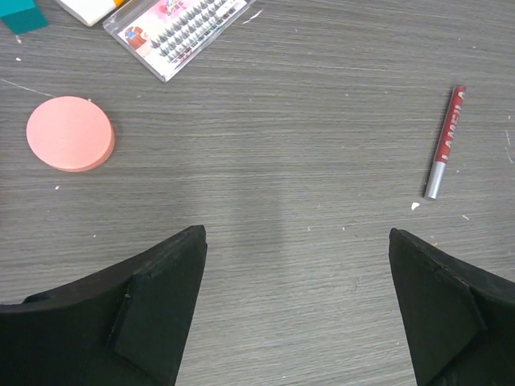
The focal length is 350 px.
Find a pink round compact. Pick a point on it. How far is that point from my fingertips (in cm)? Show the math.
Where the fingertips would meet: pixel (296, 237), depth: about 14.9 cm
Pink round compact: pixel (71, 136), depth: about 25.3 cm
Forward = object depth - fingertip depth = 25.3 - 14.9 = 10.4 cm
Right of the fingertips: about -16.7 cm
Down from the fingertips: about -6.1 cm
Straight-line distance = sqrt(forward^2 + right^2 + down^2) = sqrt(10.4^2 + (-16.7)^2 + (-6.1)^2) = 20.6 cm
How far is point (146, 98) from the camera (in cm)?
28.6
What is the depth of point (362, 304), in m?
0.328
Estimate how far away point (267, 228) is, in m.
0.307
